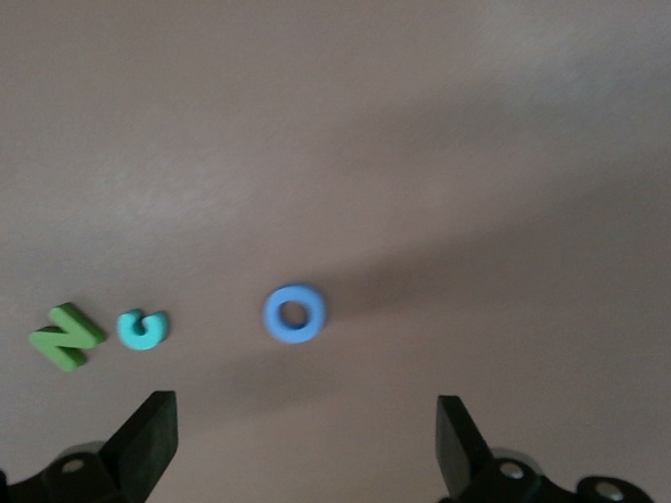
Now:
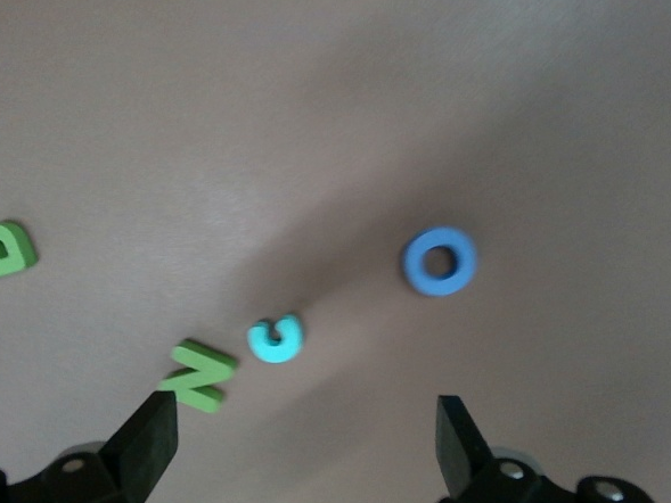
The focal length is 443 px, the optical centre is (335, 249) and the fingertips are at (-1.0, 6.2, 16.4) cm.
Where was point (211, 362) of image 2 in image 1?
[80, 330]
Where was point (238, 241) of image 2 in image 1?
[137, 239]
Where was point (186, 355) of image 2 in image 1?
[61, 317]
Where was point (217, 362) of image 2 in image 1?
[85, 331]
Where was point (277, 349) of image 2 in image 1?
[139, 339]
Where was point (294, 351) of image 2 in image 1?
[153, 344]
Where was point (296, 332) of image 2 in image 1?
[160, 330]
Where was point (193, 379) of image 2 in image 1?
[60, 339]
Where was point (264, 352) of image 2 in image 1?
[128, 337]
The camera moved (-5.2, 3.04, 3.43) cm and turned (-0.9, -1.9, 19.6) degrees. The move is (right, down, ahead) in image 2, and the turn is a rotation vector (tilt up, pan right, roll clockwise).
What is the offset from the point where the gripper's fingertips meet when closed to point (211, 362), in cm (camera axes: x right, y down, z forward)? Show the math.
Match in image 1: (80, 330)
Lens distortion: small
Without the rotation = (80, 330) rotated by (0.9, 1.9, -19.6) degrees = (140, 398)
Shift in x = 140 − 211 = -71 px
Pixels from centre = 140 − 335 = -195 px
Depth = (focal length × move right − pixels from centre × move ahead) ÷ shift = (443 × (-5.2) − (-195) × 3.43) ÷ (-71) = (-2303.6 − (-668.85)) ÷ (-71) = -1634.75 ÷ (-71) = 23.0 cm
Right of the camera = (x − centre x) × depth ÷ focal length = (211 − 335) × 23.0 ÷ 443 = -6.4 cm
Down from the camera = (y − centre y) × depth ÷ focal length = (362 − 249) × 23.0 ÷ 443 = 5.9 cm
Offset = (right, down, depth) − fingertips = (-6.4, 5.9, 23.0) − (-1.0, 6.2, 16.4) = (-5.4, -0.3, 6.6) cm
Between the fingers? no
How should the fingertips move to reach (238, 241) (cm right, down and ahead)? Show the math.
Match in image 1: (137, 239)
Lens distortion: small
Without the rotation = (137, 239) rotated by (0.9, 1.9, -19.6) degrees = (161, 296)
Shift in x = 161 − 238 = -77 px
Pixels from centre = 161 − 335 = -174 px
Depth = (focal length × move right − pixels from centre × move ahead) ÷ shift = (443 × (-5.2) − (-174) × 3.43) ÷ (-77) = (-2303.6 − (-596.82)) ÷ (-77) = -1706.78 ÷ (-77) = 22.2 cm
Right of the camera = (x − centre x) × depth ÷ focal length = (238 − 335) × 22.2 ÷ 443 = -4.9 cm
Down from the camera = (y − centre y) × depth ÷ focal length = (241 − 249) × 22.2 ÷ 443 = -0.4 cm
Offset = (right, down, depth) − fingertips = (-4.9, -0.4, 22.2) − (-1.0, 6.2, 16.4) = (-3.9, -6.6, 5.8) cm
Between the fingers? no
